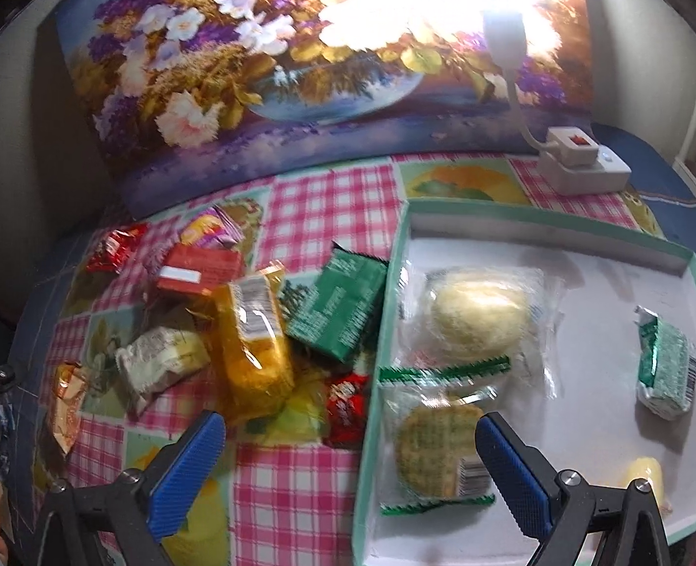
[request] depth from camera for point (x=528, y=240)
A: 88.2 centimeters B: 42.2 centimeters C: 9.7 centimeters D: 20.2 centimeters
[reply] D
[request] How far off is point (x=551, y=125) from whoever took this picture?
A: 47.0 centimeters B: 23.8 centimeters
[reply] B
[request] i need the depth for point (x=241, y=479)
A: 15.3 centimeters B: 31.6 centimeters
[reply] A
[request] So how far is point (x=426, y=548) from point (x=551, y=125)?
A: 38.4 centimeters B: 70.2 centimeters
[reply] A
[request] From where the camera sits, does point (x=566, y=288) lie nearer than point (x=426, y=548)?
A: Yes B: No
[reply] B
